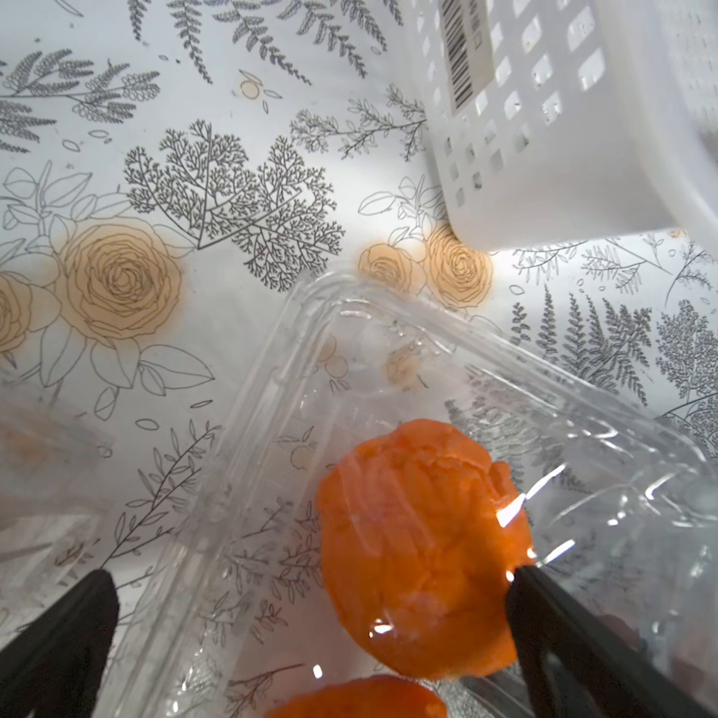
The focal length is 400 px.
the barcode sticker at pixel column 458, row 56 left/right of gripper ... Right.
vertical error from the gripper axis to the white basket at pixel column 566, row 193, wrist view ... 74 mm up.
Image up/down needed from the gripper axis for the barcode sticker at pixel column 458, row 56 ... Up.
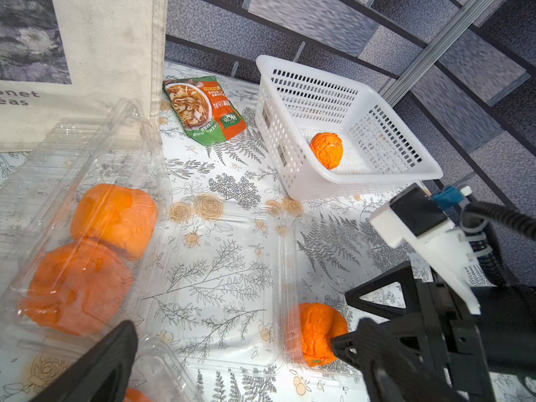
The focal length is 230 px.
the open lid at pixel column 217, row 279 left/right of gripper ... Left.
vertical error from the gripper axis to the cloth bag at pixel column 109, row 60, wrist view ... 103 mm up.
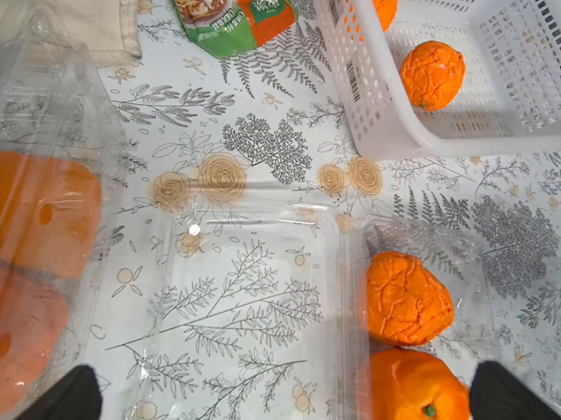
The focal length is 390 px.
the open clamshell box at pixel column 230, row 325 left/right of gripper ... Left.
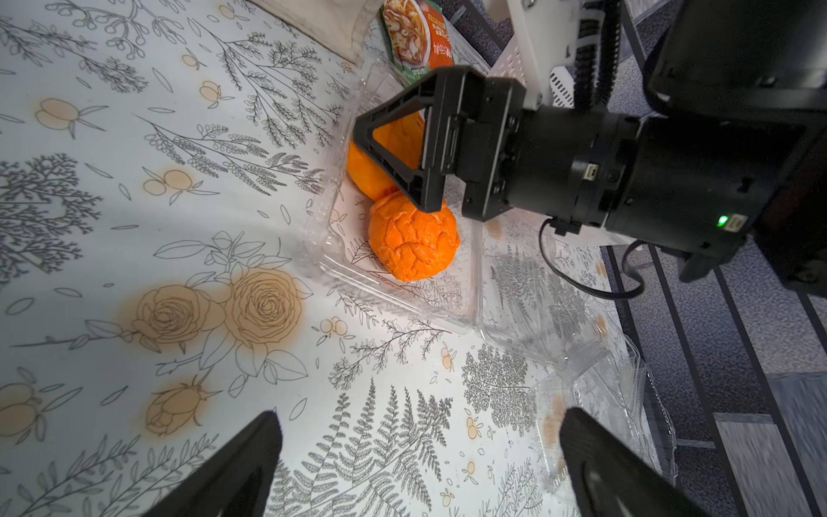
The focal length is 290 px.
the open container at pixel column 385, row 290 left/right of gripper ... Left.
